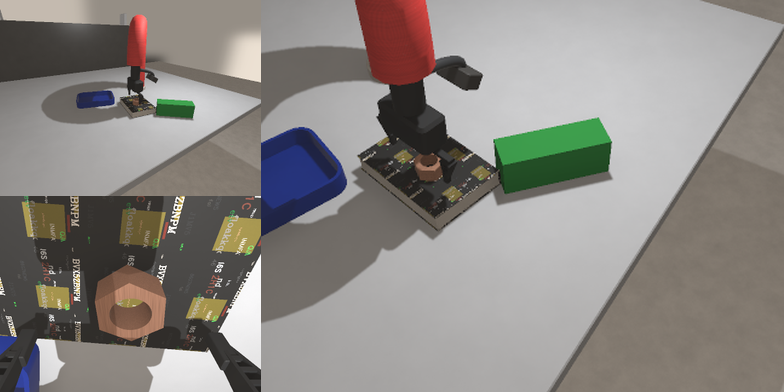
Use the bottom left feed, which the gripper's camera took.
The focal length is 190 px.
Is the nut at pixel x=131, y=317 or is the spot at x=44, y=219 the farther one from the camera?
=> The nut at pixel x=131, y=317
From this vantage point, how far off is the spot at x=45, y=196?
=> Approx. 3.4 in
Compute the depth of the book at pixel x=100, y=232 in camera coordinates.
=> Approx. 3.9 in
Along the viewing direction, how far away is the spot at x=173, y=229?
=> Approx. 4.0 in
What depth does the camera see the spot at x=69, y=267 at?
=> Approx. 4.4 in
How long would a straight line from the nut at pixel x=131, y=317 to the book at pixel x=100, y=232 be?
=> Approx. 2.3 in
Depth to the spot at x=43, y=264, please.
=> Approx. 4.3 in
